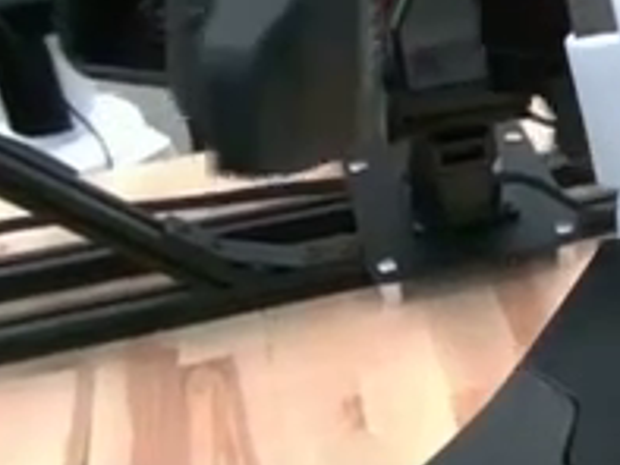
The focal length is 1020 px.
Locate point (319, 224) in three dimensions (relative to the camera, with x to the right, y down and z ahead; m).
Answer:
(0.009, -0.006, 0.659)

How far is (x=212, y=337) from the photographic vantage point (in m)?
0.613

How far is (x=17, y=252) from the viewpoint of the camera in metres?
0.678

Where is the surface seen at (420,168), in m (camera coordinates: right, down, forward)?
(0.066, -0.038, 0.605)

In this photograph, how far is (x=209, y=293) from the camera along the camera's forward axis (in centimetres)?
62.1

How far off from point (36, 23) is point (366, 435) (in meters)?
0.536

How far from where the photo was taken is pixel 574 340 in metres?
0.078

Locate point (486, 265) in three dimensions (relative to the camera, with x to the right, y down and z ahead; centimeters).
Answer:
(10.7, 2.0, 61.0)

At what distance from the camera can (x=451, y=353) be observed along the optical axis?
569 millimetres

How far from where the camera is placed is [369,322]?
60.1 cm

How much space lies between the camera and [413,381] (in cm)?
55.8

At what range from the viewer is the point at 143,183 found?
2.414 feet

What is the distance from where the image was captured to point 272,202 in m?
0.685

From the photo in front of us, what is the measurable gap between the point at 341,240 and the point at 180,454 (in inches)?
6.25
